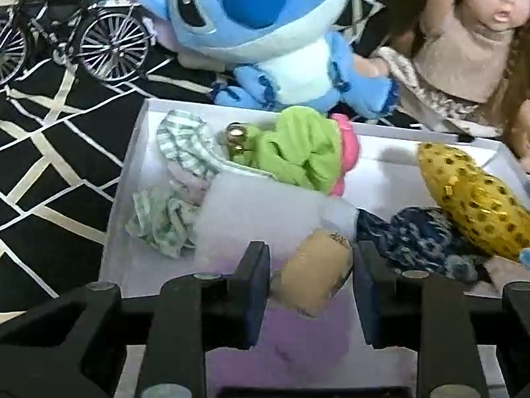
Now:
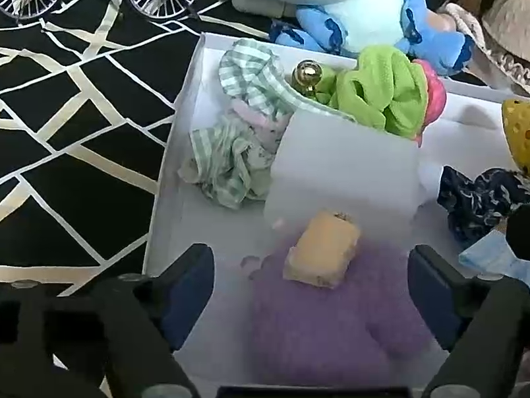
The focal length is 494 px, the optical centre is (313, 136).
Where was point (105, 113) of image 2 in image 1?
[65, 175]
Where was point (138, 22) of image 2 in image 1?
[93, 85]
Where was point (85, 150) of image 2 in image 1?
[48, 210]
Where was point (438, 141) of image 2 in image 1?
[363, 182]
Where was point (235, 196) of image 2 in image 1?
[173, 246]
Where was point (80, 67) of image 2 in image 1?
[42, 133]
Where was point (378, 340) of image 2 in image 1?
[290, 364]
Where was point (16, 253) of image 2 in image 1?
out of view
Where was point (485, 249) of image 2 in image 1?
hidden
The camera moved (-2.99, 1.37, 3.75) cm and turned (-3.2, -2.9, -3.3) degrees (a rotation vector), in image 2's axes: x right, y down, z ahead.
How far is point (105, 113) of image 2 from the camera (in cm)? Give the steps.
In image 1: (65, 175)
Lens distortion: too large to triangulate
Estimated depth ≈ 27.5 cm
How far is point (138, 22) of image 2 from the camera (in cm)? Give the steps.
In image 1: (93, 85)
Lens distortion: too large to triangulate
Estimated depth ≈ 37.5 cm
